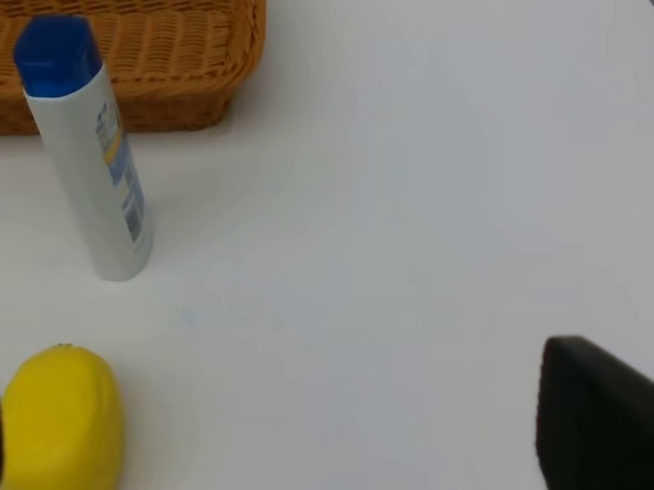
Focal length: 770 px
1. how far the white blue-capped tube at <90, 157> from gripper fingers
approx. 28.9cm
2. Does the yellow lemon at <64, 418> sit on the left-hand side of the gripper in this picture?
yes
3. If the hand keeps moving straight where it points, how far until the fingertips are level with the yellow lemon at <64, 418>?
approx. 19.0cm
